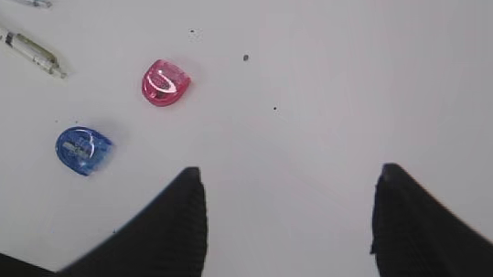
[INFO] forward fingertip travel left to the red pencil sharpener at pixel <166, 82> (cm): 27.9
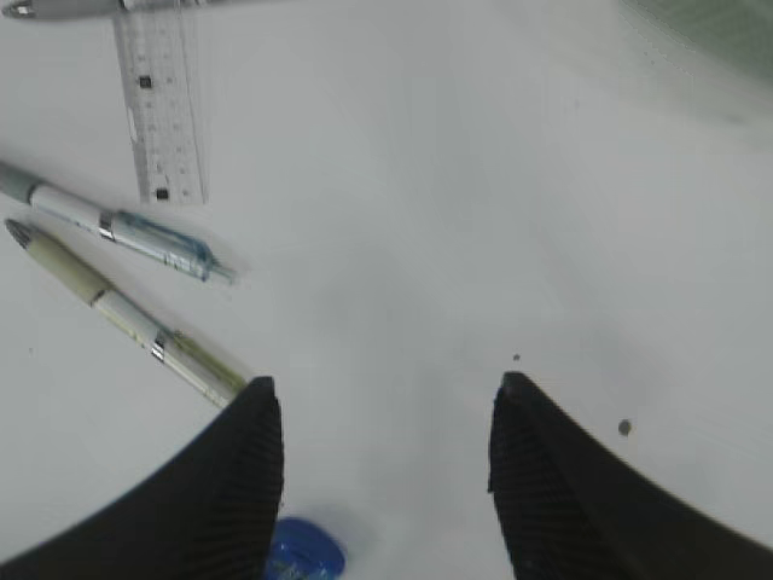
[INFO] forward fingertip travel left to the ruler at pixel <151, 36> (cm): 17.7
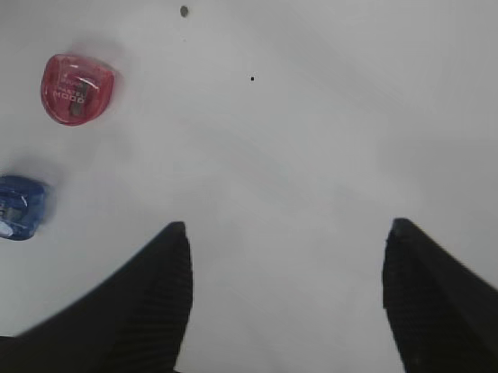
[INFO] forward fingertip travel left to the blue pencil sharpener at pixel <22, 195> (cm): 14.2
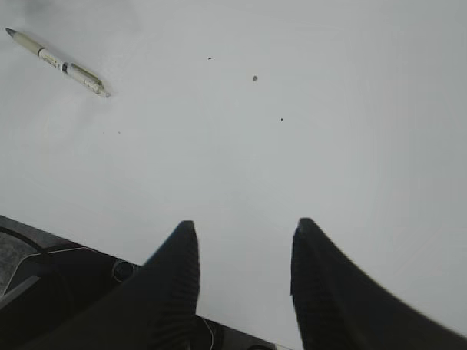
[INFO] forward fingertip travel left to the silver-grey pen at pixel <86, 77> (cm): 32.5
